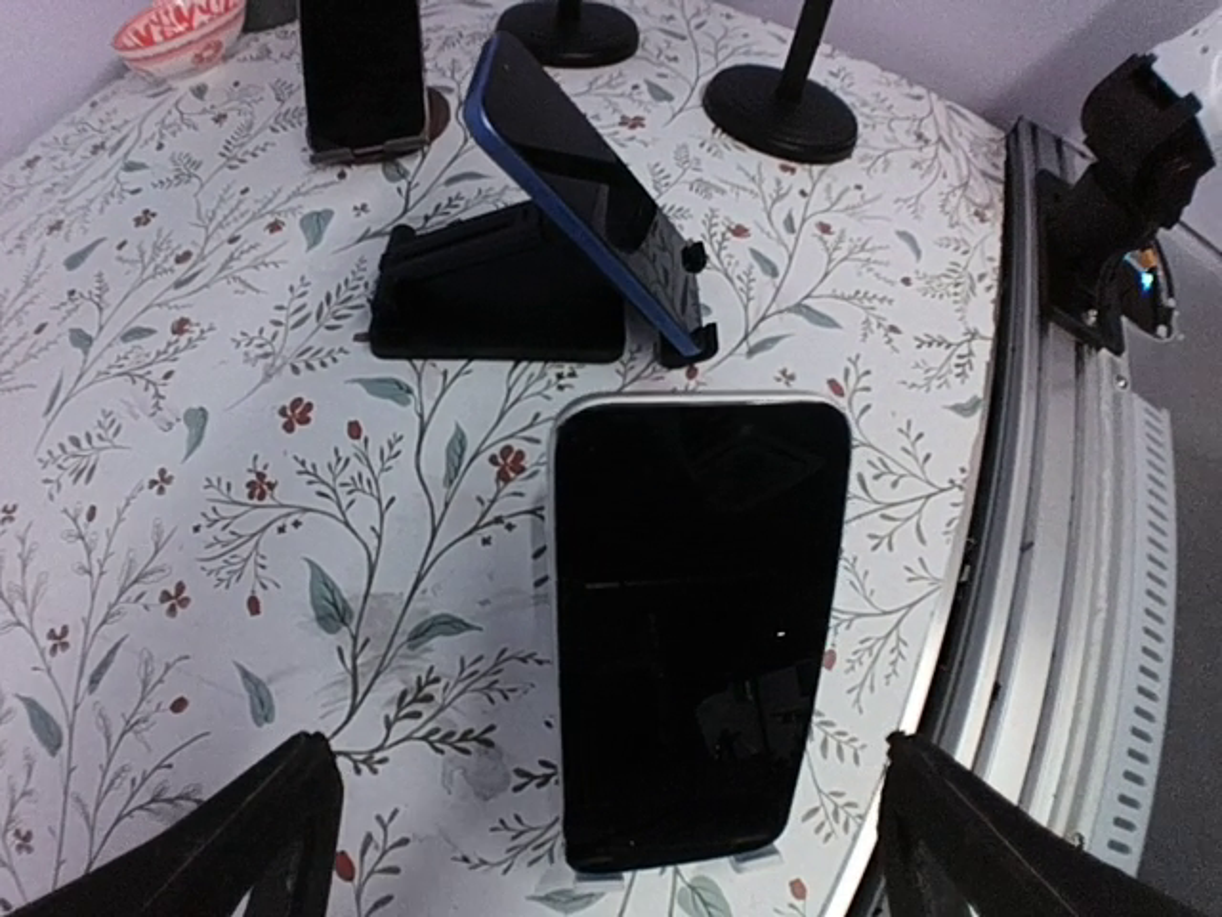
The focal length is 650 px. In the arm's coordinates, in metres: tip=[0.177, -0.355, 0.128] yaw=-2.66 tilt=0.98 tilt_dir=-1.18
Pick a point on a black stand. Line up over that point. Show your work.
Black stand: at (791, 119)
Going straight down, the gripper lands at: (572, 786)
Gap right in the image ≈ 0.138 m
Gap up in the image ≈ 0.384 m
Image right, in the arm's axes = (cos(yaw), sin(yaw)) = (cos(-2.66), sin(-2.66)) = (-0.886, -0.463)
Image up, in the arm's axes = (-sin(yaw), cos(yaw)) = (0.463, -0.886)
Move = gap right * image right + gap up * image up = 0.138 * (-0.886, -0.463) + 0.384 * (0.463, -0.886) = (0.056, -0.404) m
Goal = tip + move = (0.177, -0.355) + (0.056, -0.404) = (0.233, -0.759) m
Distance to move = sqrt(0.056^2 + (-0.404)^2) = 0.408 m
Lined up before the move (within 0.02 m)? 0.408 >= 0.02, so no
